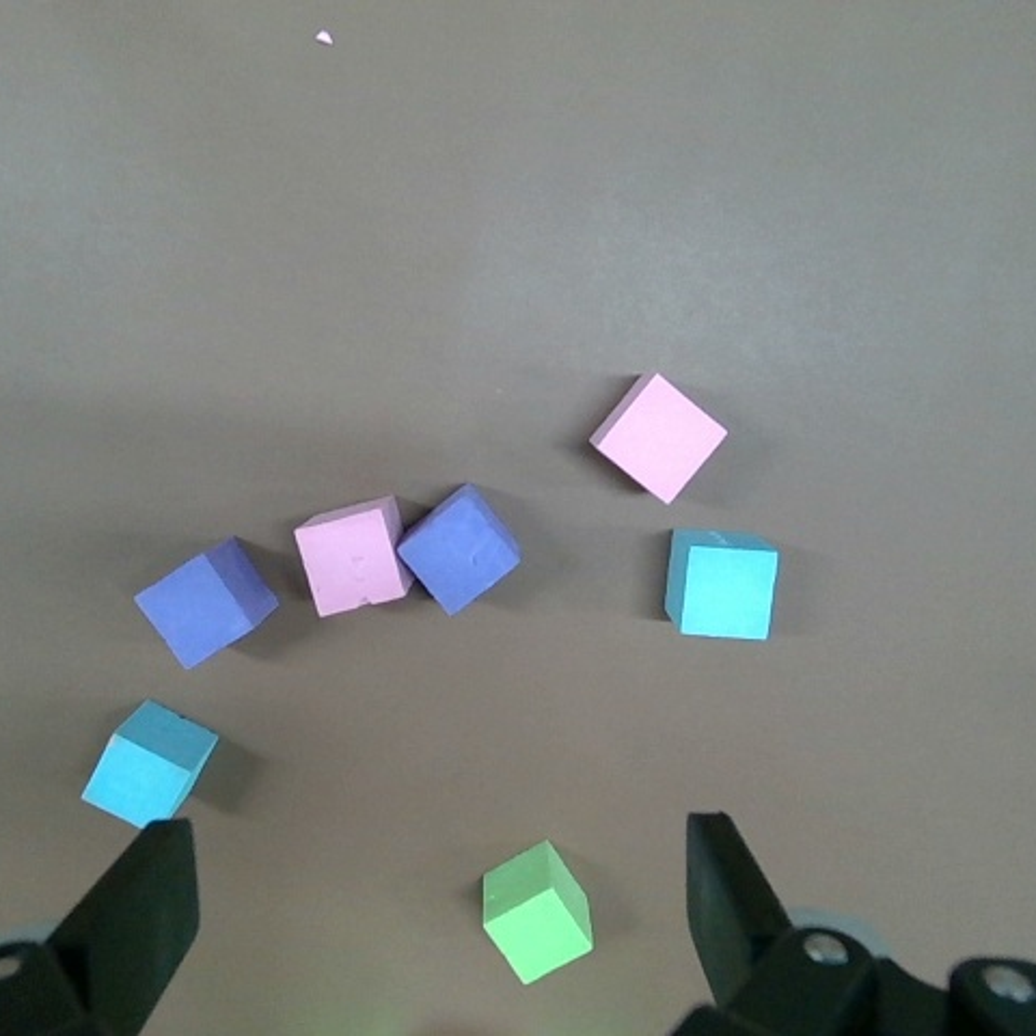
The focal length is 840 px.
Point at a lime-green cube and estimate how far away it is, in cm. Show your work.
Position in the image: (538, 911)
Edge pixels: (505, 861), (564, 964)
Apparent span = sqrt((564 - 505)**2 + (964 - 861)**2) = 119 px
Actual span ~ 8.3 cm
Depth = focal length * actual span / apparent span = 840 * 8.3 / 119 = 58.6 cm
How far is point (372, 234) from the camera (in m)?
0.57
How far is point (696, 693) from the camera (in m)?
0.62
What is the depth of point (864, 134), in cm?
54.6
